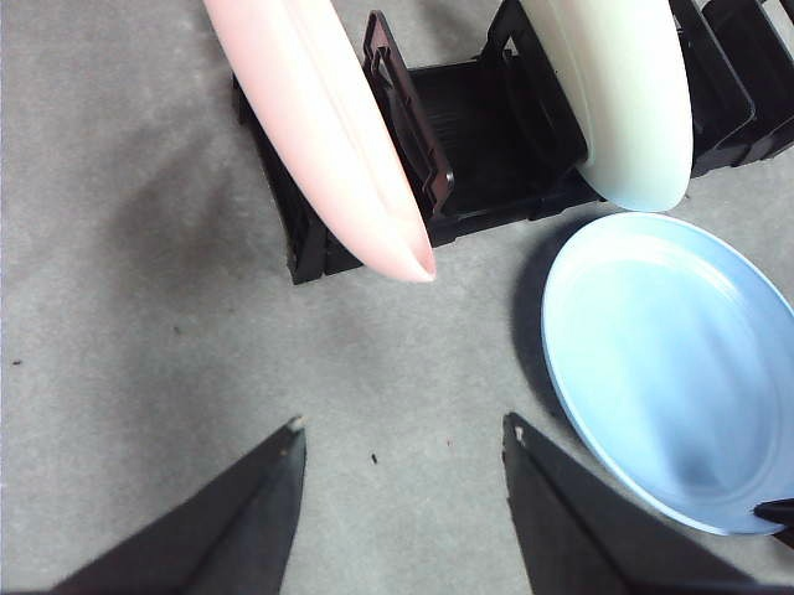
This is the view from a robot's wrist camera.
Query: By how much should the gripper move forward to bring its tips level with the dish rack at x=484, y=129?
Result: approx. 28.7 cm
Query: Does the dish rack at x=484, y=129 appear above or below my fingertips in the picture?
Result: above
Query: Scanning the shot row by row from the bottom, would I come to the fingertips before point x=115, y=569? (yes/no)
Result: no
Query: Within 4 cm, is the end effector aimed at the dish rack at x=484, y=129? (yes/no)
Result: no
